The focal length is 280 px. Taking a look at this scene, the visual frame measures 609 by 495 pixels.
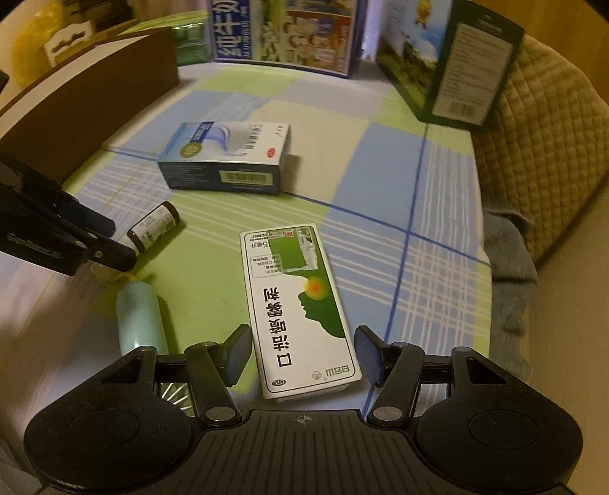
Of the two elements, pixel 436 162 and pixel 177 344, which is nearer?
pixel 177 344

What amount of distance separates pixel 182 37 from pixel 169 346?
1.864 ft

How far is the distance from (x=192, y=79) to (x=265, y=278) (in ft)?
1.521

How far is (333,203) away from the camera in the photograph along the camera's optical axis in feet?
0.854

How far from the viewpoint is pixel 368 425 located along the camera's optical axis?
5.5cm

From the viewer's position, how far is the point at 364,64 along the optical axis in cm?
46.9

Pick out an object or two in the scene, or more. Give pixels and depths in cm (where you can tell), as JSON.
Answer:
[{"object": "pale teal cylinder", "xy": [139, 316], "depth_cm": 16.2}, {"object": "bottle", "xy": [154, 225], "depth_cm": 21.2}, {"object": "quilted cushion", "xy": [541, 132]}]

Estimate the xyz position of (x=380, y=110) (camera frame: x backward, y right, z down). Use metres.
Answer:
(-0.362, 0.111, -0.222)

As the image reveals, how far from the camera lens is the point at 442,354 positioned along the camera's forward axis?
189mm

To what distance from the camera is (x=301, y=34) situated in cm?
36.7

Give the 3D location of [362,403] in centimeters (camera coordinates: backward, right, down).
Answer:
(-17.0, 3.8, 9.2)

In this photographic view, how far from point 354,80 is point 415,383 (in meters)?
0.497

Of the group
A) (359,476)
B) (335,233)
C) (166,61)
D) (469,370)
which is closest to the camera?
(359,476)

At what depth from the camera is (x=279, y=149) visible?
23.7 cm

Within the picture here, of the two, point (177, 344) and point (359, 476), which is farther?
point (177, 344)

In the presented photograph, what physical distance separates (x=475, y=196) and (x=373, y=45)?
447 millimetres

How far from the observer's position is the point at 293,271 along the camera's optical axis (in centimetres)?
16.6

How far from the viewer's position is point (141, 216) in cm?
24.4
